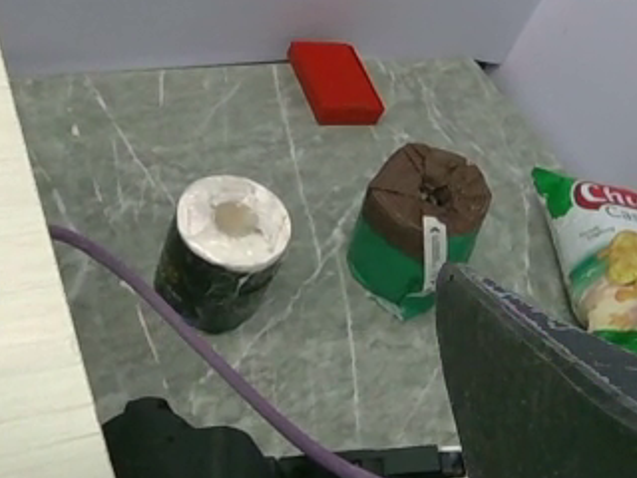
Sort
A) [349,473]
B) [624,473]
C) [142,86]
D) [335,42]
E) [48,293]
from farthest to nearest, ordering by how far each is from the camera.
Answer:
[335,42] > [142,86] > [349,473] > [48,293] > [624,473]

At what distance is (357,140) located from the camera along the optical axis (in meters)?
0.94

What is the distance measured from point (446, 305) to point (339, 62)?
0.87 m

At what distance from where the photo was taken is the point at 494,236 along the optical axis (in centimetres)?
90.5

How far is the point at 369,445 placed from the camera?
680 millimetres

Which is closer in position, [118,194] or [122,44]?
[118,194]

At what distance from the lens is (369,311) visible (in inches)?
30.45

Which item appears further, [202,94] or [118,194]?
[202,94]

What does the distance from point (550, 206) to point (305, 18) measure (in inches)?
14.41

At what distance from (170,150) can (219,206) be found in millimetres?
197

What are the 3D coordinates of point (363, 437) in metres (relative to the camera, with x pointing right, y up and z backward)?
(0.036, -0.167, -0.683)

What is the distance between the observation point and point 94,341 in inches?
25.64

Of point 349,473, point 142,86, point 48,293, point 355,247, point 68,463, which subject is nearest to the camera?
point 68,463

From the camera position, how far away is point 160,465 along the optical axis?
291 millimetres

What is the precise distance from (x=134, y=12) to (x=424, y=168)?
14.53 inches

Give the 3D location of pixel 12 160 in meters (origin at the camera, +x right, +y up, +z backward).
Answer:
(-0.122, 0.031, -0.299)

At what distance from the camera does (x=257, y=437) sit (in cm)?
64.9

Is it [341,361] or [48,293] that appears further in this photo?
[341,361]

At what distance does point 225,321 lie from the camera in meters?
0.69

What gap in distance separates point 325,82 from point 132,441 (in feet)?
2.32

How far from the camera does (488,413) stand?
121 millimetres

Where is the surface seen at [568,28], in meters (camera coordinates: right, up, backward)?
(0.331, 0.281, -1.056)

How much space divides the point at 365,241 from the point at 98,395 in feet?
0.94
